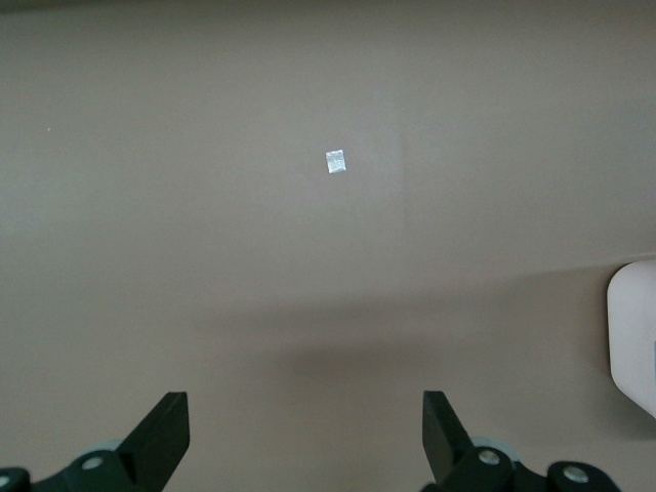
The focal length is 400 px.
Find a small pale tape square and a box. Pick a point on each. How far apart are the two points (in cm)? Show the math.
Small pale tape square: at (335, 160), depth ≈ 54.8 cm
Box: at (634, 332), depth ≈ 48.3 cm
Difference across the image ≈ 43.0 cm
Depth difference = 54.8 - 48.3 = 6.5 cm
Distance = √(difference across the image² + depth difference²) = √(43.0² + 6.5²) = 43.5 cm
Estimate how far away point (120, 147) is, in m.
0.56
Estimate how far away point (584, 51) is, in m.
0.52
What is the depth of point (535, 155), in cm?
53.7
